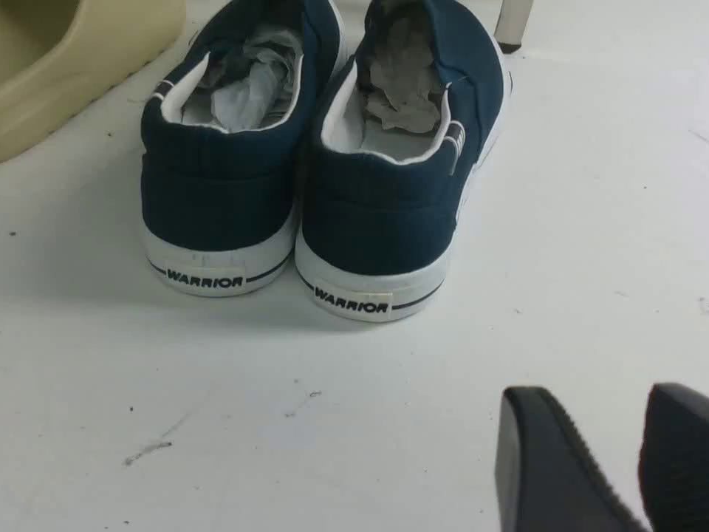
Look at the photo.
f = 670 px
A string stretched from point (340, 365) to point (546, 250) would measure one hundred thirty millimetres.
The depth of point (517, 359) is two hundred eighty-four millimetres.
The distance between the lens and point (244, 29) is three hundred twenty-one millimetres.
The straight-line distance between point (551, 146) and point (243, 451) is two hundred sixty-nine millimetres.
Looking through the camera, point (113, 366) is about two hundred sixty millimetres away.
